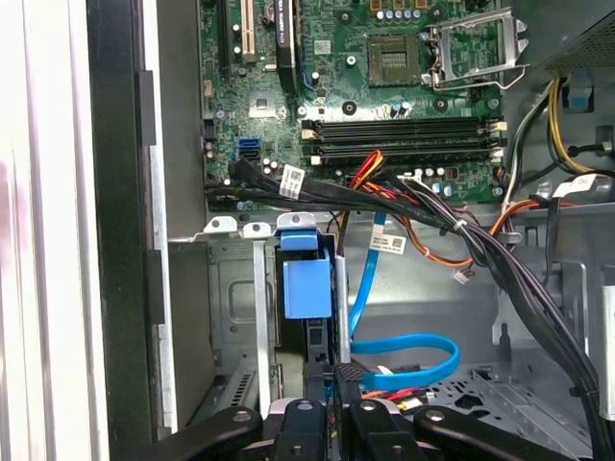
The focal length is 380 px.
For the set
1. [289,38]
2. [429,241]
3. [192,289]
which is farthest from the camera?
[429,241]

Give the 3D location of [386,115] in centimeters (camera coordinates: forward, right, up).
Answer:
(31.1, 6.7, 9.7)

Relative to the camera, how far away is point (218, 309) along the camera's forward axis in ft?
1.062

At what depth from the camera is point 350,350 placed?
0.626 feet

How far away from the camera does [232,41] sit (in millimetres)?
306

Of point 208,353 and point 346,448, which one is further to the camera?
point 208,353

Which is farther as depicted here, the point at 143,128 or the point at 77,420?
the point at 77,420

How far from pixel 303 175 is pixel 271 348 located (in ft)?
0.348

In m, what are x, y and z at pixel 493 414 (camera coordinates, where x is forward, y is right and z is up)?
(0.260, 0.130, -0.124)

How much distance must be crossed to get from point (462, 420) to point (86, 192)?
34.0cm

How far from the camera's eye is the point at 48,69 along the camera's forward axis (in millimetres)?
330

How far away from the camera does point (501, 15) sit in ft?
0.967

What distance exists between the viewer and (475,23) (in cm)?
30.2

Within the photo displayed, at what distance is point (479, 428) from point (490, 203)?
0.250 meters

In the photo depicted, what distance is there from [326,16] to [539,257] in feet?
0.809

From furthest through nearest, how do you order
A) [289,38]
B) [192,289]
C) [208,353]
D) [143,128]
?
1. [208,353]
2. [192,289]
3. [289,38]
4. [143,128]

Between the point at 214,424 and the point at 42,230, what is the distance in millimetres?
316

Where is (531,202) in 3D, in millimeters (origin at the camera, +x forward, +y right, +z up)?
(281, 168, 24)

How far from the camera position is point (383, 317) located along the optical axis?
329 millimetres

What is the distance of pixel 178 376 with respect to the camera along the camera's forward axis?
0.169 metres

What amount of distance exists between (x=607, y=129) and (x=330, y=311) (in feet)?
1.016

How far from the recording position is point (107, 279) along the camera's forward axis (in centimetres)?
15.5

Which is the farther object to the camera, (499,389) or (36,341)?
(36,341)
